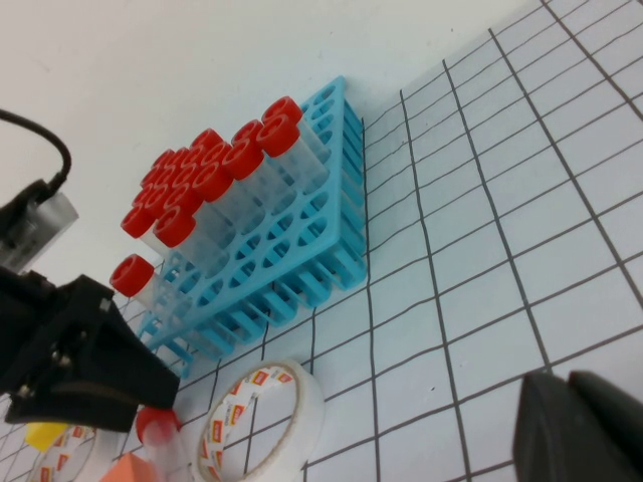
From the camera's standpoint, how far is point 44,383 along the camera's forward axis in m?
0.327

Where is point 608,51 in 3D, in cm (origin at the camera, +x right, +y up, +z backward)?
(19.2, 12.8, -39.8)

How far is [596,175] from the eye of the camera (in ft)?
1.088

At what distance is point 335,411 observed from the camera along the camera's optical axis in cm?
33.6

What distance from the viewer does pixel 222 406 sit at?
37.2 cm

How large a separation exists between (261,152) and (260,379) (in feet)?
0.508

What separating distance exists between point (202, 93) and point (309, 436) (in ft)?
1.167

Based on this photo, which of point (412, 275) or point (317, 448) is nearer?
point (317, 448)

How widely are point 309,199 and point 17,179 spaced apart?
0.363 meters

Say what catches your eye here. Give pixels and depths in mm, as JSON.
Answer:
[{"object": "white tape roll", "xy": [267, 423], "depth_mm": 359}, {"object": "blue rack", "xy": [338, 216], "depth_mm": 377}]

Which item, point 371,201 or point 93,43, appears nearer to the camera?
point 371,201

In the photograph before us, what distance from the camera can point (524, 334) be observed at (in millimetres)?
291

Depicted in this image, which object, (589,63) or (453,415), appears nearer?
(453,415)

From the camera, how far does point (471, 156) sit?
41.6 cm

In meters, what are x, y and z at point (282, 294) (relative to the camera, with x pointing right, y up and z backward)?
(-0.021, -0.032, -0.412)

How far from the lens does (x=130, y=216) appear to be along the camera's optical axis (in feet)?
1.599

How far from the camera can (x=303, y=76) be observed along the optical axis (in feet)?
1.809

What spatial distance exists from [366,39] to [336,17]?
0.032 m
